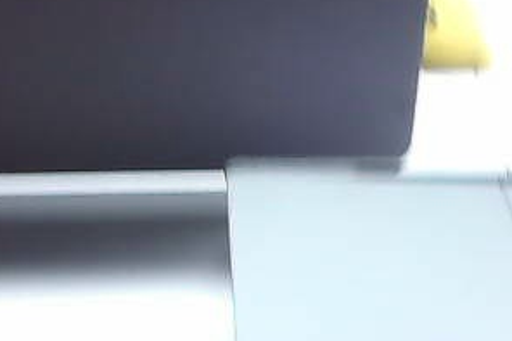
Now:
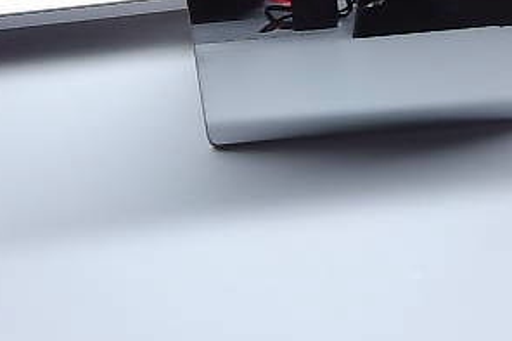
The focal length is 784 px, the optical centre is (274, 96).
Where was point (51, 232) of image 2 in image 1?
out of view
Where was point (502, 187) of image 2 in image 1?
out of view
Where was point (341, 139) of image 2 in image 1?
out of view
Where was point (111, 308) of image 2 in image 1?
out of view
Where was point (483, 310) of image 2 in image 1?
out of view
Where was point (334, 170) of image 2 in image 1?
out of view
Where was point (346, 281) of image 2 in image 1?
out of view
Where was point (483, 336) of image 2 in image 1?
out of view
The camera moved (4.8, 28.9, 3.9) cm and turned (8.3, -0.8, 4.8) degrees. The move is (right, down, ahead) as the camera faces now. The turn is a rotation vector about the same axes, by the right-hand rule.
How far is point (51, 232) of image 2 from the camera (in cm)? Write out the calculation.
Same point in image 1: out of view, so can't triangulate
Depth ≈ 40.1 cm
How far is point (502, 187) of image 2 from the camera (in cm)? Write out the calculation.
Same point in image 1: out of view, so can't triangulate
Depth ≈ 39.3 cm
